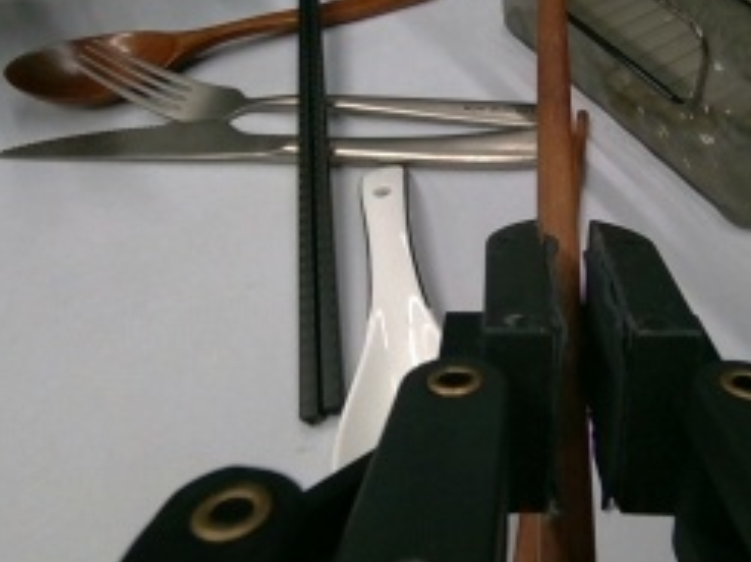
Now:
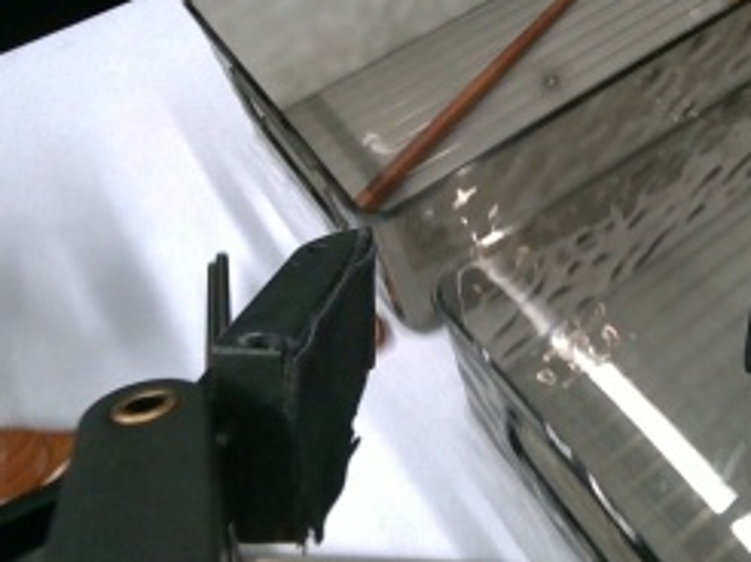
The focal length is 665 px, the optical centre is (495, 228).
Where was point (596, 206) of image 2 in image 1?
out of view
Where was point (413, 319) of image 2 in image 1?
out of view
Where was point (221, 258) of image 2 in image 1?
out of view
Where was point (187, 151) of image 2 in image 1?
out of view
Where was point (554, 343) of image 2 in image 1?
out of view
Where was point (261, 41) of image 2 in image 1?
out of view
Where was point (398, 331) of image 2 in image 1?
out of view
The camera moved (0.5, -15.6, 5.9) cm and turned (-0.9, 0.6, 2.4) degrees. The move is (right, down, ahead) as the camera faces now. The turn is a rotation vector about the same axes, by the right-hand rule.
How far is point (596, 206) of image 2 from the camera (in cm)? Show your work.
Same point in image 1: out of view, so can't triangulate
Depth: about 20.4 cm
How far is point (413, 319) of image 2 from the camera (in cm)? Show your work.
Same point in image 1: out of view, so can't triangulate
Depth: about 24.1 cm
